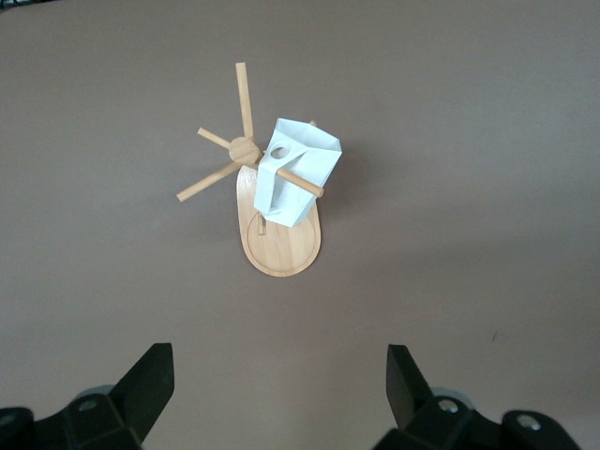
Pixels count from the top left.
Side offset from my fingertips to the cup, in centimetres?
Answer:
right by 0.9
The cup: still ahead of the fingertips after they advance 13 centimeters in the direction they face?
Answer:
Yep
As seen by the hand camera, should the hand move up or down to line up on the cup?
Answer:
up
